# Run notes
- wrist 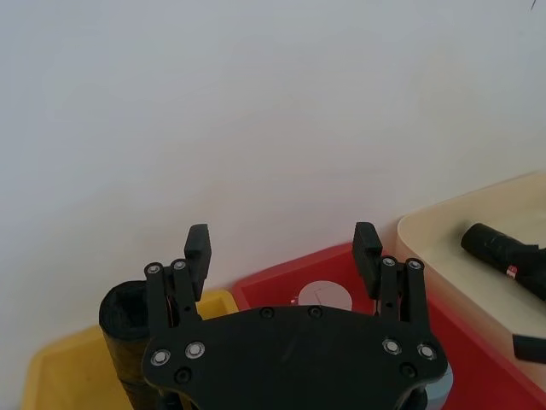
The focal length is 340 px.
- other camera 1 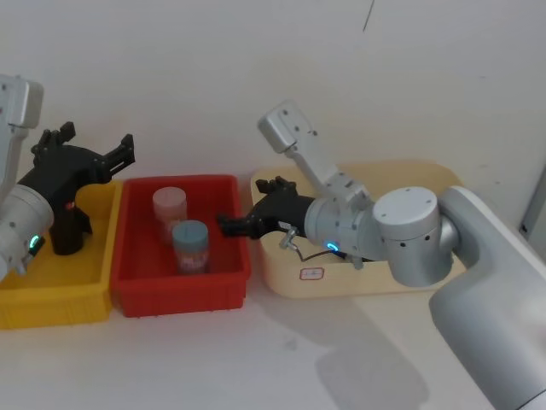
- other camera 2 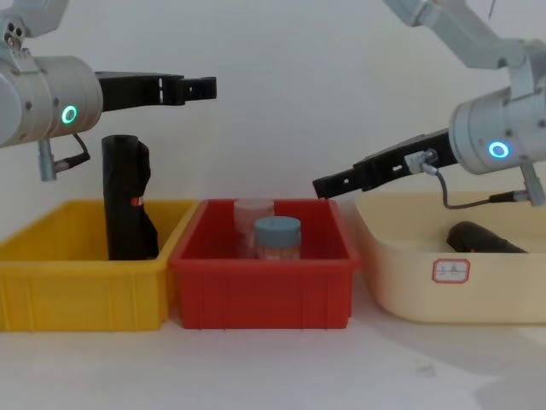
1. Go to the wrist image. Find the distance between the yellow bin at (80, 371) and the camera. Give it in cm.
Maybe 29.8 cm.
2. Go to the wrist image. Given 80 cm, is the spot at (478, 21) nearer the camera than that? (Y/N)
Y.
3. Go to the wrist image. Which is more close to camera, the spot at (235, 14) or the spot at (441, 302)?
The spot at (235, 14), it seems.
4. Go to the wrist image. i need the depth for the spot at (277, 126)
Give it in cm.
Estimated at 29.5 cm.
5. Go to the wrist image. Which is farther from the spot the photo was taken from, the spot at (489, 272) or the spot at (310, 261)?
The spot at (489, 272) is the more distant one.
